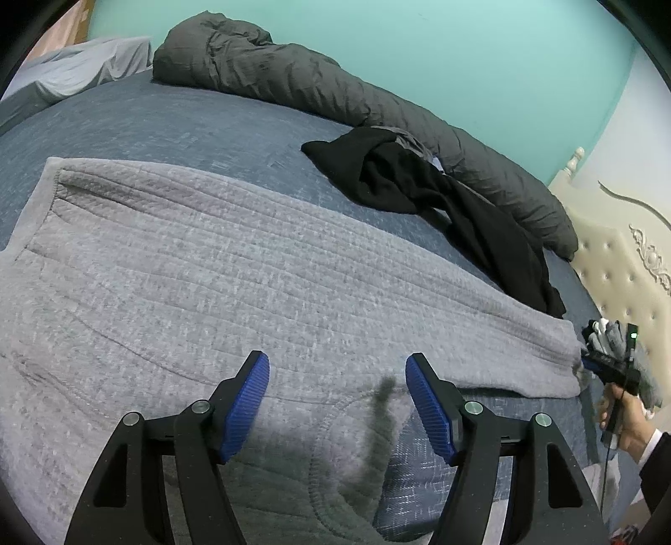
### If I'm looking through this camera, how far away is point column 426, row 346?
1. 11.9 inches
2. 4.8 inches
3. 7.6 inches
3

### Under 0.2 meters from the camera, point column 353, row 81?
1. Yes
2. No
2

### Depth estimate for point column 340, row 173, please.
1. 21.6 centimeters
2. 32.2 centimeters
2

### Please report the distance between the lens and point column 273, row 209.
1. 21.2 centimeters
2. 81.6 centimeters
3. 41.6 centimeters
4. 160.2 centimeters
1

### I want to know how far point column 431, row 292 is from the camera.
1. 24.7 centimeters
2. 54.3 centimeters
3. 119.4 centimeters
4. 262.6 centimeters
1

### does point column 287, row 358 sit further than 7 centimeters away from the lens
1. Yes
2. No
1

